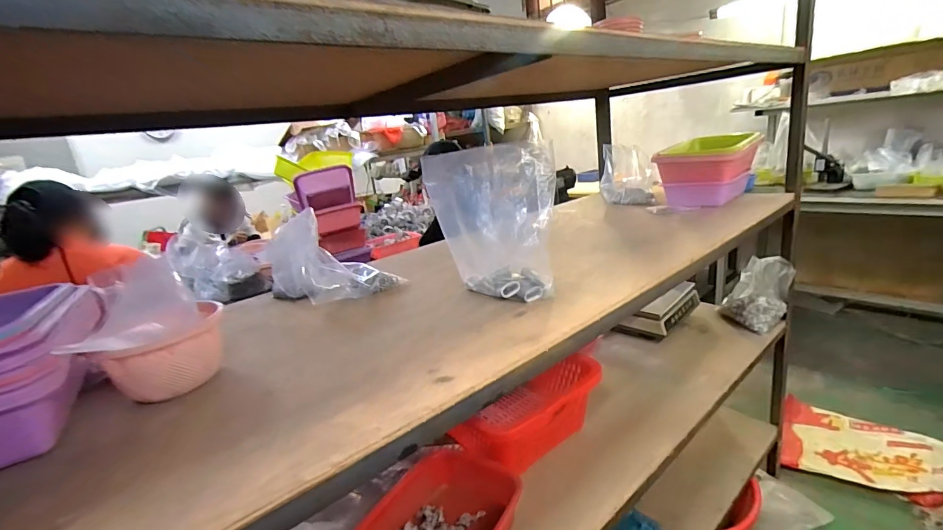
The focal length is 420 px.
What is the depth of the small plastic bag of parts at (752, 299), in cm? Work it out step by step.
Edge pixels: (782, 257), (743, 326)
Physical size ≈ 23.7 cm
Size in pixels = √((782 - 743)² + (326 - 257)²) = 79 px
Depth = focal length · physical size / size in pixels = 420 · 23.7 / 79 = 126.0 cm
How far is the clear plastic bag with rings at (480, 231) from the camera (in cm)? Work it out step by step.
Edge pixels: (499, 144), (499, 298)
Physical size ≈ 26.1 cm
Size in pixels = 298 - 144 = 154 px
Depth = focal length · physical size / size in pixels = 420 · 26.1 / 154 = 71.2 cm
